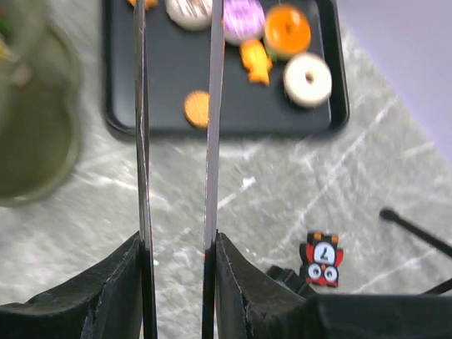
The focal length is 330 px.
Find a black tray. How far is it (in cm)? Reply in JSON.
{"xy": [253, 108], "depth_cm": 46.4}
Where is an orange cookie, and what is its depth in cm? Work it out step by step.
Position in the image: (287, 28)
Endpoints: (264, 31), (310, 31)
Span in pixels = 310 − 264 = 46 px
Physical span ≈ 6.8 cm
Depth = focal length × physical span ÷ span in pixels = 330 × 6.8 ÷ 46 = 48.8 cm
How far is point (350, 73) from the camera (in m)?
0.502
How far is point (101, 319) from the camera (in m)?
0.076
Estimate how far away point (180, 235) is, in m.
0.423
